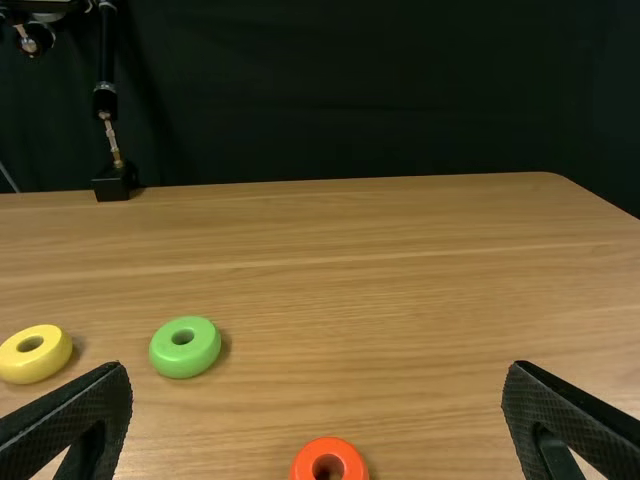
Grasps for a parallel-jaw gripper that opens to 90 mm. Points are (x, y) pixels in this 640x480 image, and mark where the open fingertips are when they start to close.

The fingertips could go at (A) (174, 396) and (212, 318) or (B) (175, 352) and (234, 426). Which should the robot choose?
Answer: A

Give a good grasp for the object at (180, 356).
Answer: [[138, 368], [234, 338]]

